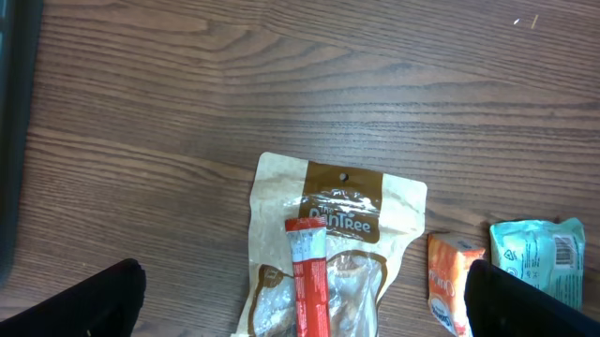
> To center the gripper on the snack bag located at column 369, row 202, go left or right?
right
> Along the approach direction, how far is the snack bag located at column 369, row 202 past the fingertips? [millimetres] Digits only.
155
